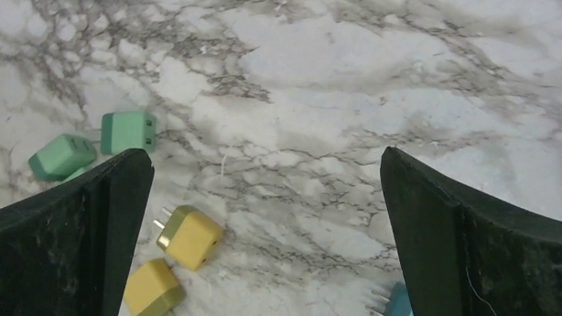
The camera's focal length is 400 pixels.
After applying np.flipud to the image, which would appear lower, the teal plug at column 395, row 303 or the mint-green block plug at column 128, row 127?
The mint-green block plug.
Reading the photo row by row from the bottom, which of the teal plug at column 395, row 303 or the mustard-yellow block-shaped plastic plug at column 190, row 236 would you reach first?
The teal plug.
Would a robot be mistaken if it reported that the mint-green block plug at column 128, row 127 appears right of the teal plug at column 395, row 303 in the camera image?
Yes.
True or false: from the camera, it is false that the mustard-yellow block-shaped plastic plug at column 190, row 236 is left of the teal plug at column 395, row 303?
False.
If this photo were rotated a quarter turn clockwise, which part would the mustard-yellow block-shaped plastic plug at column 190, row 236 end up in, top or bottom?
Top.
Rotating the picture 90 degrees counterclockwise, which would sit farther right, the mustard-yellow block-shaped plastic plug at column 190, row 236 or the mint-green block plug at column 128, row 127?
The mustard-yellow block-shaped plastic plug.
